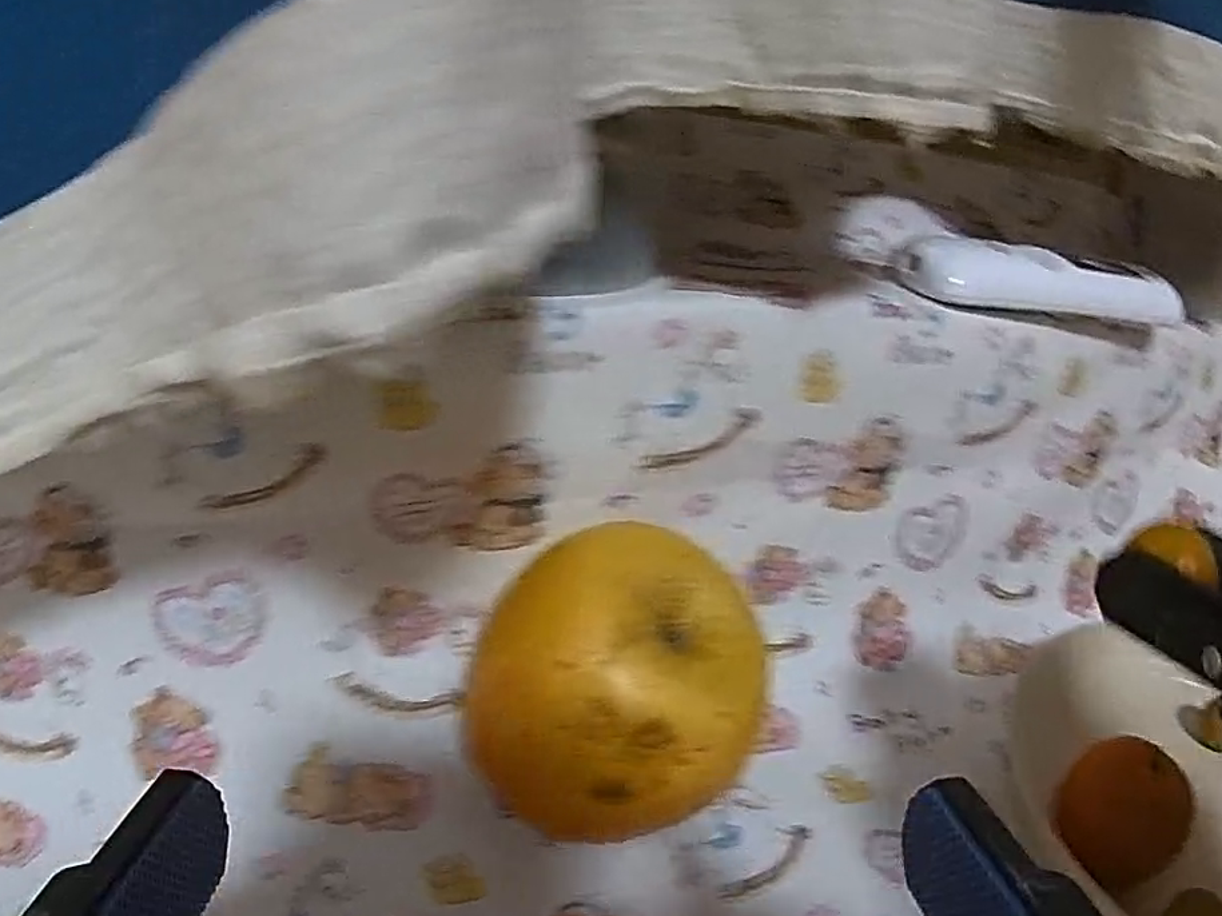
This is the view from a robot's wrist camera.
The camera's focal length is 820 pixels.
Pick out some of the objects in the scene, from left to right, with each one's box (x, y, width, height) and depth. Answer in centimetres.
1. yellow round fruit: [463, 521, 305, 320], 19.7 cm
2. orange fruit: [1054, 736, 140, 160], 19.4 cm
3. orange fruit: [1127, 522, 92, 68], 15.1 cm

